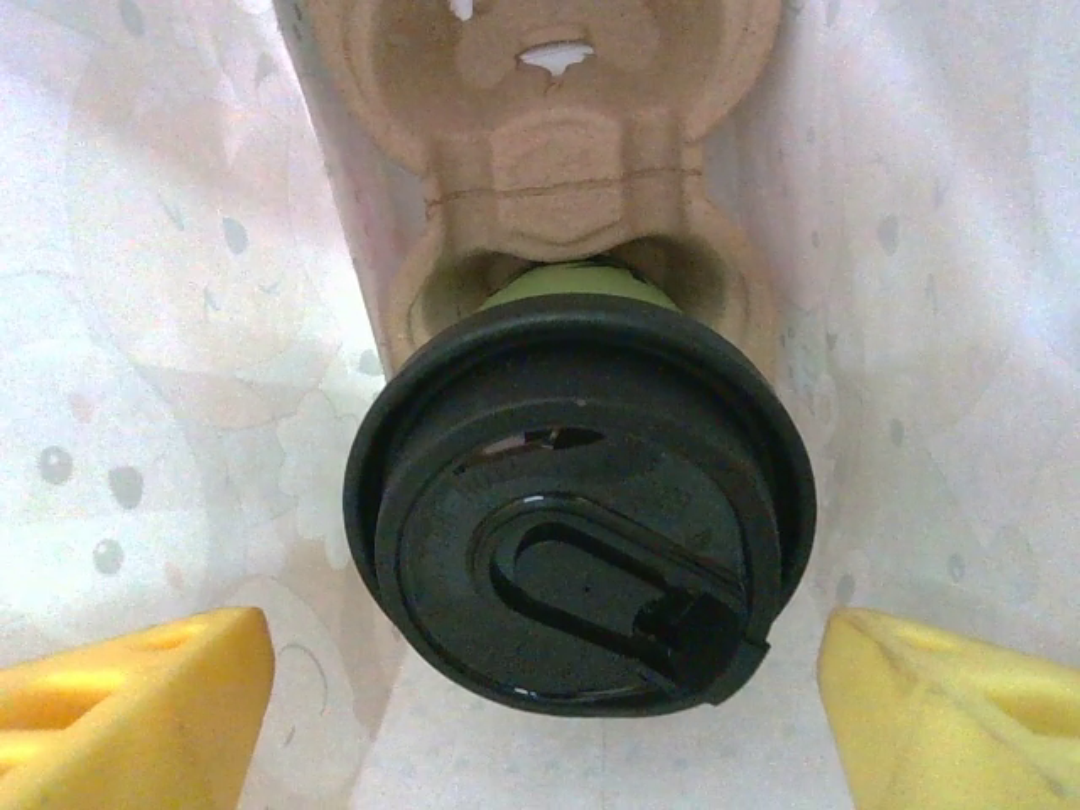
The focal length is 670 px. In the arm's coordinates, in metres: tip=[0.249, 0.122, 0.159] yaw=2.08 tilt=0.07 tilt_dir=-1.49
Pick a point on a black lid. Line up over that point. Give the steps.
Black lid: pixel (574, 523)
Spot straight below the gripper: (553, 556)
Gap right in the picture ≈ 0.003 m
Gap up in the picture ≈ 0.007 m
Picture right, in the arm's axes = (cos(yaw), sin(yaw)) = (cos(2.08), sin(2.08)) = (-0.487, 0.873)
Picture up, in the arm's axes = (-sin(yaw), cos(yaw)) = (-0.873, -0.487)
Move = gap right × picture right + gap up × picture up = 0.003 × (-0.487, 0.873) + 0.007 × (-0.873, -0.487) = (-0.008, -0.001) m
New position = tip + move = (0.249, 0.122) + (-0.008, -0.001) = (0.241, 0.121) m
Distance to move = √((-0.008)² + (-0.001)²) = 0.008 m
Lined up before moving (within 0.02 m)? 0.008 < 0.02, so yes
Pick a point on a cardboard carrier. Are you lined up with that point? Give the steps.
Cardboard carrier: pixel (557, 152)
Spot straight below the gripper: (553, 556)
Gap right in the picture ≈ -0.004 m
Gap up in the picture ≈ 0.057 m
Picture right, in the arm's axes = (cos(yaw), sin(yaw)) = (cos(2.08), sin(2.08)) = (-0.487, 0.873)
Picture up, in the arm's axes = (-sin(yaw), cos(yaw)) = (-0.873, -0.487)
Move = gap right × picture right + gap up × picture up = -0.004 × (-0.487, 0.873) + 0.057 × (-0.873, -0.487) = (-0.048, -0.031) m
New position = tip + move = (0.249, 0.122) + (-0.048, -0.031) = (0.201, 0.091) m
Distance to move = √((-0.048)² + (-0.031)²) = 0.057 m
Lined up (within 0.02 m)? 0.057 ≥ 0.02, so no
